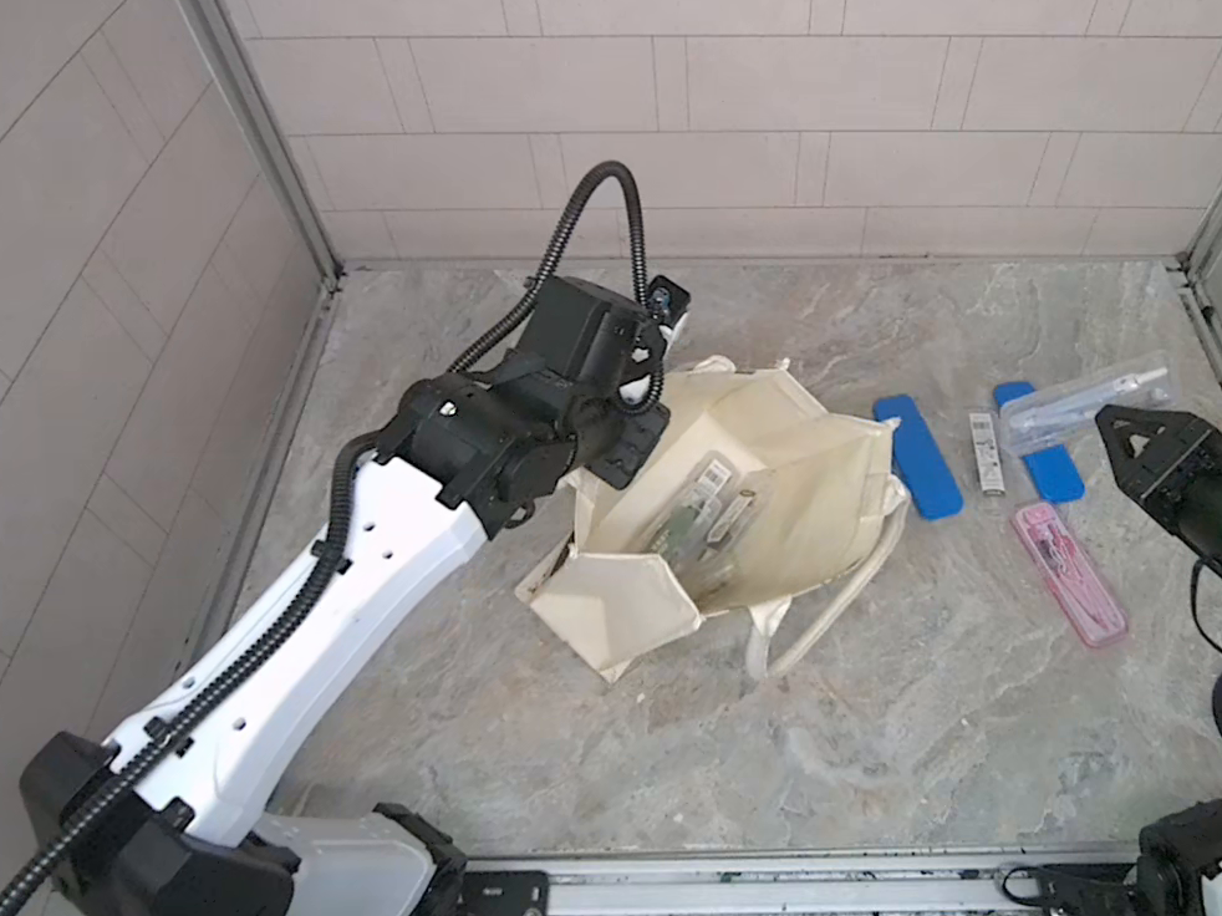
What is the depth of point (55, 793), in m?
0.379
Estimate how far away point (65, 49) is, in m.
0.786
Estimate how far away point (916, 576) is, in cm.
93.1
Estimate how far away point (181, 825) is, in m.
0.378
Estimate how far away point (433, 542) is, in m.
0.452
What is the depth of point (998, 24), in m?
0.988
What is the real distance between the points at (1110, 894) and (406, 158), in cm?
103.7
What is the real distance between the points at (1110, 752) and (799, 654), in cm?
29.8
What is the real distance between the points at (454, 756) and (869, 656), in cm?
39.0
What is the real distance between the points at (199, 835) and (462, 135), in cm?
85.4
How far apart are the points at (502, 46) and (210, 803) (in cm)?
80.6
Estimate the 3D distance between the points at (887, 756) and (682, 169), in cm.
69.2
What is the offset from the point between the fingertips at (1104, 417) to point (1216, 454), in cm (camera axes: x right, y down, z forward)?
2.1, 1.2, -10.6
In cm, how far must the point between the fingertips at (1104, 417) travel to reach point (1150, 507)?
11.3
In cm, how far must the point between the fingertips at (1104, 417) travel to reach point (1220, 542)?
12.7
